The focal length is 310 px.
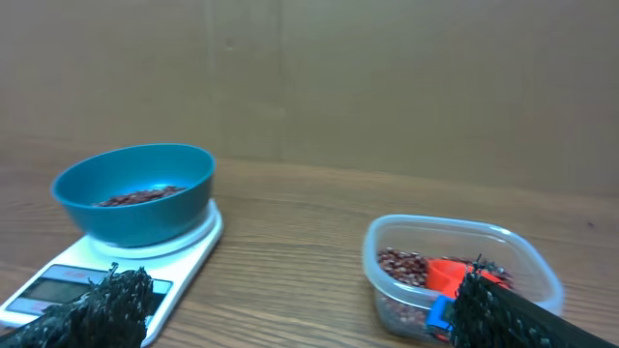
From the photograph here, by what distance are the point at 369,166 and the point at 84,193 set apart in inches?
18.25

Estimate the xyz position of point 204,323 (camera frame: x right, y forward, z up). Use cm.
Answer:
(-9.8, 29.9, -14.4)

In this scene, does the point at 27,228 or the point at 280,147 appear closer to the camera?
the point at 27,228

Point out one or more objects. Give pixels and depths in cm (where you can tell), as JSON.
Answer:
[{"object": "scoop", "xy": [455, 280]}, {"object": "bowl", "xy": [135, 193], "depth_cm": 41.8}]

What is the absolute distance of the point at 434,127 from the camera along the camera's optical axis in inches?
22.21

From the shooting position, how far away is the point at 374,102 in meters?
0.57

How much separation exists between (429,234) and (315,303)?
5.60 inches

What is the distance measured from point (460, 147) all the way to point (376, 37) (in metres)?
0.25

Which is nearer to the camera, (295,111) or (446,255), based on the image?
(446,255)

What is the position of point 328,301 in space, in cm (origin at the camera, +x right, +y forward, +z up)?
(2.3, 32.9, -13.5)

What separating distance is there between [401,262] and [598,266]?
0.879ft

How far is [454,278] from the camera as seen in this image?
0.27 m

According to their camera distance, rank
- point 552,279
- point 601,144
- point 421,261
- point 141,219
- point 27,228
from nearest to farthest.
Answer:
point 552,279
point 141,219
point 421,261
point 27,228
point 601,144

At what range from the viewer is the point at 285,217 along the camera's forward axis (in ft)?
1.54

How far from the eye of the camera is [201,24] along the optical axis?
1.887 feet

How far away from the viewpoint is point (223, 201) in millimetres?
508

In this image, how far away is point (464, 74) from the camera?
520mm

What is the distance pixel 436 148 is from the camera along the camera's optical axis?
57.9 cm
